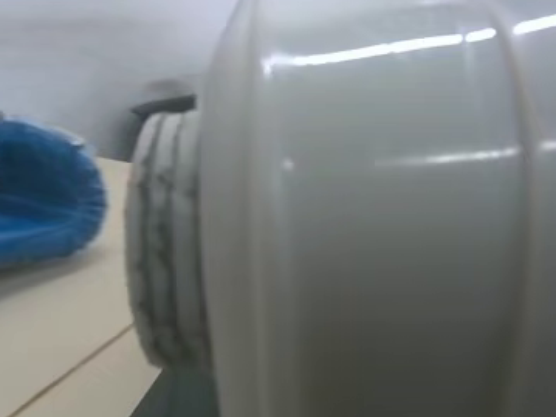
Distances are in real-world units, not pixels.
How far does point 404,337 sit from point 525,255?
1.3 cm

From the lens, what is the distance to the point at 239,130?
5.9cm

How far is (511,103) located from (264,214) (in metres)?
0.026

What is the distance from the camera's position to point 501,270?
0.054 m

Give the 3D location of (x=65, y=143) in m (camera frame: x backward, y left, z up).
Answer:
(-0.570, 0.196, 0.060)

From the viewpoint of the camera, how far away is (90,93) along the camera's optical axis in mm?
854

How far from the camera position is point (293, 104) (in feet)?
0.192

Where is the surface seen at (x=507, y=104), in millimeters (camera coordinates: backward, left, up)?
(-58, -21, 10)

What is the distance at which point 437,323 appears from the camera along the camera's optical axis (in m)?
0.054

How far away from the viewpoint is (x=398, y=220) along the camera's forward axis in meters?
0.054

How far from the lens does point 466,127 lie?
57mm

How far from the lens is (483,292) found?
0.054m

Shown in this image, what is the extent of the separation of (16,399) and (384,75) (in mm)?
359

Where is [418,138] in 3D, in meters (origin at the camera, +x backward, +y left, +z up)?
(-0.057, -0.013, 0.006)

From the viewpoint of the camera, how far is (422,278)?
5.3cm
